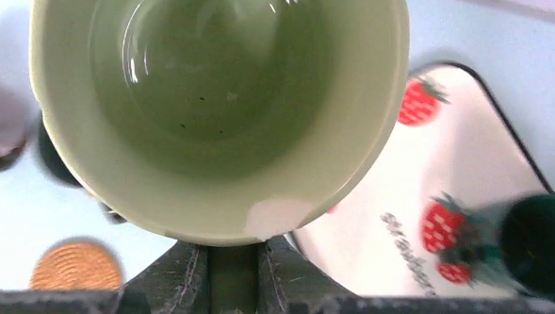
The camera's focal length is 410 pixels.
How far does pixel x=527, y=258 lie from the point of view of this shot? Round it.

Around 43 cm.

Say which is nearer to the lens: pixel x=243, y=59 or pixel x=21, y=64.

Pixel x=243, y=59.

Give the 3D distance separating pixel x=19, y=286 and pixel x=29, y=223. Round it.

Around 7 cm.

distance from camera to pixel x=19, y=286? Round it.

Around 39 cm.

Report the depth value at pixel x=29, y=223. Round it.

Around 41 cm.

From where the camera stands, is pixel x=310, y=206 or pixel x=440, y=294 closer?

Pixel x=310, y=206.

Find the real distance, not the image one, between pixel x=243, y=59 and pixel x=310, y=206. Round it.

Around 8 cm.

